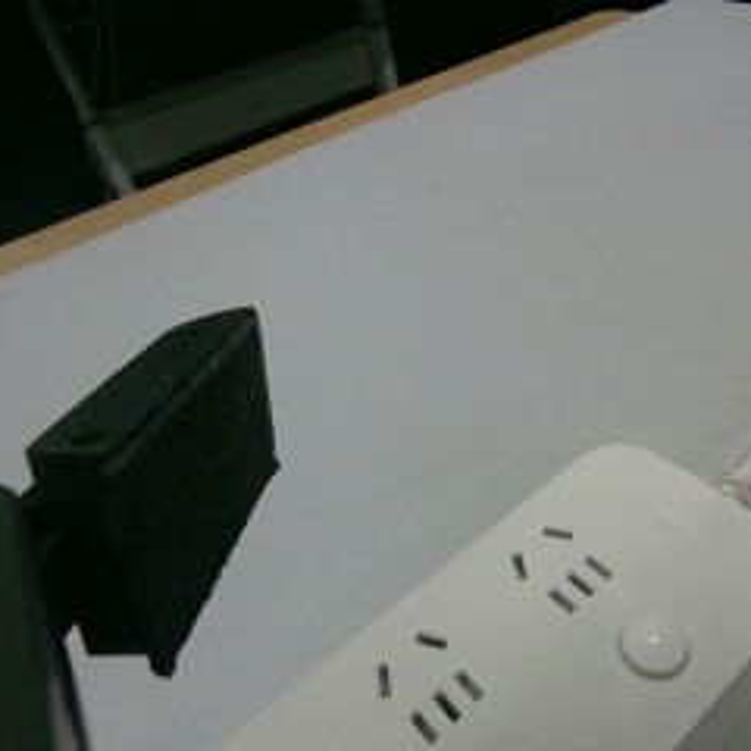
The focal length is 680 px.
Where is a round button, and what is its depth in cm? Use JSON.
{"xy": [655, 646], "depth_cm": 14.8}
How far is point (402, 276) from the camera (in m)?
0.34
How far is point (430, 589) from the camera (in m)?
0.17
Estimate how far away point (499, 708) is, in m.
0.14
